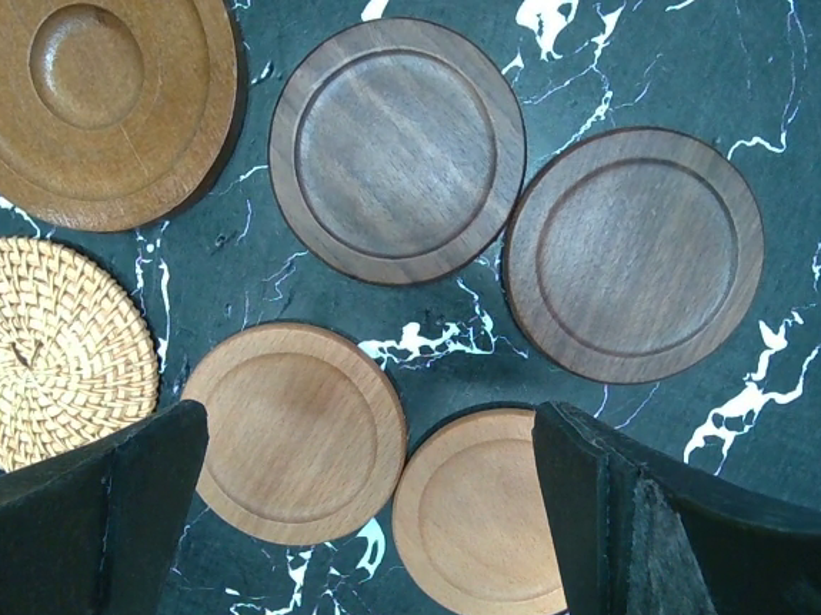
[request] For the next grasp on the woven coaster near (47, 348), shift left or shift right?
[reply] The answer is left.
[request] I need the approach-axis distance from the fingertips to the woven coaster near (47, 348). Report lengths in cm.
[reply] That'd be 5.7 cm.
